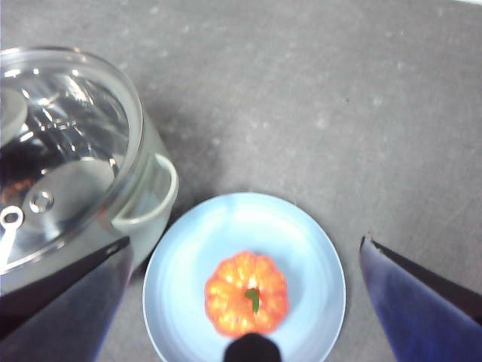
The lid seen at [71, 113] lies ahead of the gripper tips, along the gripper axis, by 25 centimeters.
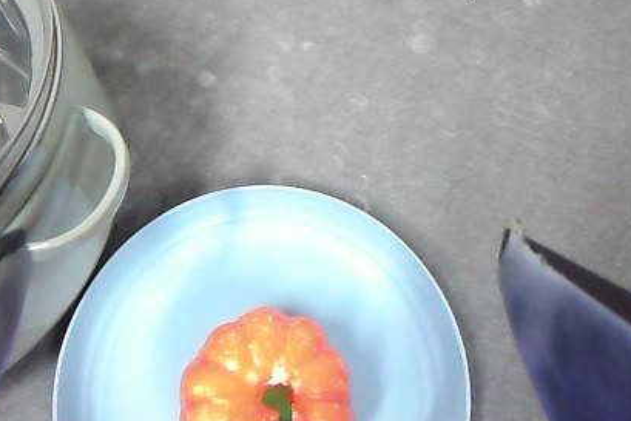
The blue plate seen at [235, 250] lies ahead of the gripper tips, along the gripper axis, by 22 centimeters.
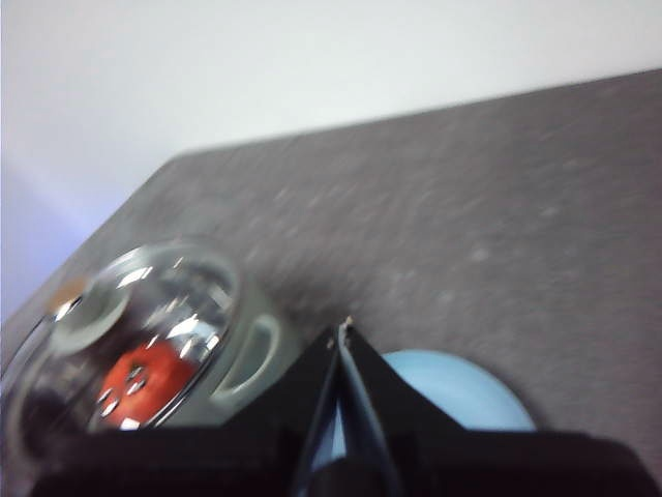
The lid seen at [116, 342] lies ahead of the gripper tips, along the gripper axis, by 28 centimeters.
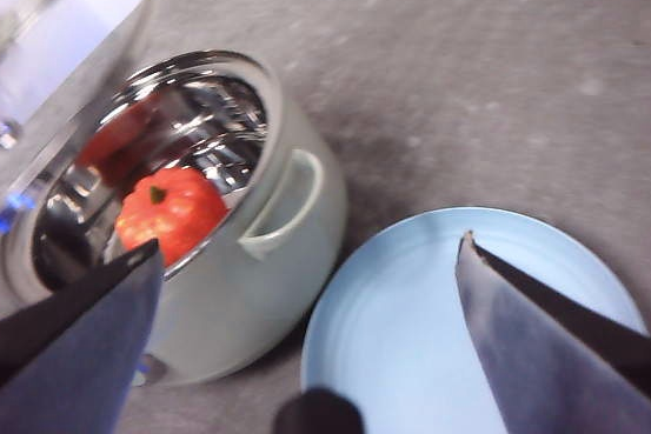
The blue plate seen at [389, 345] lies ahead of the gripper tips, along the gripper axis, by 17 centimeters.
